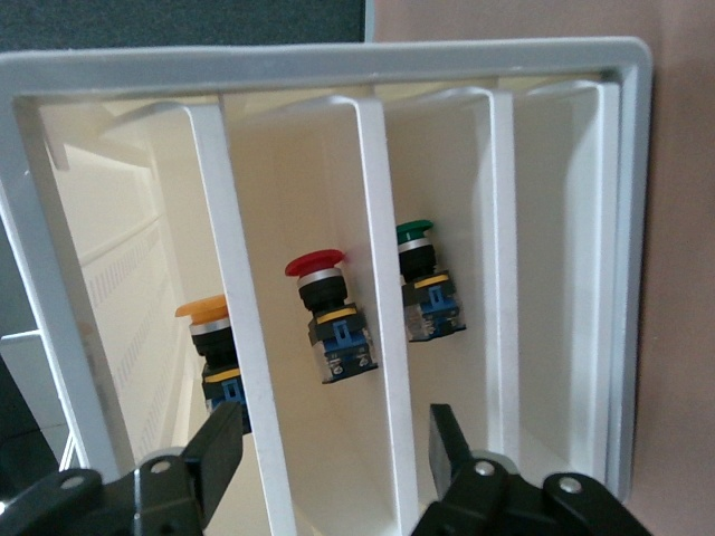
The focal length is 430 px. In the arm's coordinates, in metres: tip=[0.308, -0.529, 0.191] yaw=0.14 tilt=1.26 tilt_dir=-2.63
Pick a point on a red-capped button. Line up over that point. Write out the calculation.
Red-capped button: pixel (326, 324)
Spot straight below the gripper: (700, 333)
Offset right in the image: about -0.092 m
Offset up in the image: about -0.008 m (measured in the arm's xy plane; from this camera angle, the point appears above the landing spot)
Image right, in the arm's axes = (cos(yaw), sin(yaw)) = (cos(0.14), sin(0.14)) = (0.990, 0.140)
Image up, in the arm's axes = (-sin(yaw), cos(yaw)) = (-0.140, 0.990)
Move = offset right * image right + offset up * image up = -0.092 * (0.990, 0.140) + (-0.008) * (-0.140, 0.990) = (-0.090, -0.021) m
New position = tip + move = (0.308, -0.529) + (-0.090, -0.021) = (0.218, -0.550) m
Length of the move = sqrt((-0.090)^2 + (-0.021)^2) = 0.092 m
Lined up to begin with (within 0.02 m)? 0.092 >= 0.02, so no
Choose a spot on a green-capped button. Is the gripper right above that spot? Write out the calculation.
Green-capped button: pixel (425, 293)
Spot straight below the gripper: (700, 333)
Offset right in the image: about -0.099 m
Offset up in the image: about -0.004 m
Image right, in the arm's axes = (cos(yaw), sin(yaw)) = (cos(0.14), sin(0.14)) = (0.990, 0.140)
Image up, in the arm's axes = (-sin(yaw), cos(yaw)) = (-0.140, 0.990)
Move = offset right * image right + offset up * image up = -0.099 * (0.990, 0.140) + (-0.004) * (-0.140, 0.990) = (-0.097, -0.018) m
New position = tip + move = (0.308, -0.529) + (-0.097, -0.018) = (0.211, -0.547) m
Length of the move = sqrt((-0.097)^2 + (-0.018)^2) = 0.099 m
Lined up (within 0.02 m)? 0.099 >= 0.02, so no
